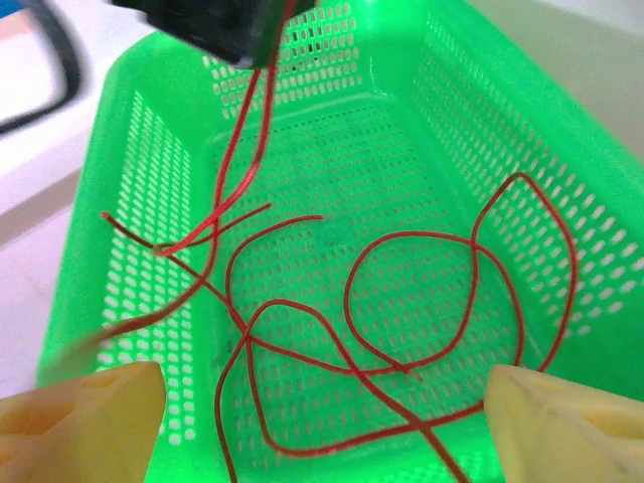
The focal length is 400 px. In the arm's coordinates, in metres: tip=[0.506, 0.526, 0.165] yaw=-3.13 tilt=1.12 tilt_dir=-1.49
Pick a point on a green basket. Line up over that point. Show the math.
Green basket: pixel (410, 108)
Spot straight below the gripper: (358, 464)
Gap right in the image ≈ 0.058 m
Gap up in the image ≈ 0.273 m
Image right, in the arm's axes = (cos(yaw), sin(yaw)) = (cos(-3.13), sin(-3.13)) = (-1.000, -0.012)
Image up, in the arm's axes = (-sin(yaw), cos(yaw)) = (0.012, -1.000)
Move = gap right × image right + gap up × image up = 0.058 × (-1.000, -0.012) + 0.273 × (0.012, -1.000) = (-0.055, -0.274) m
New position = tip + move = (0.506, 0.526) + (-0.055, -0.274) = (0.451, 0.252) m
Length of the move = √((-0.055)² + (-0.274)²) = 0.279 m
Lined up already (within 0.02 m)? 0.279 ≥ 0.02, so no
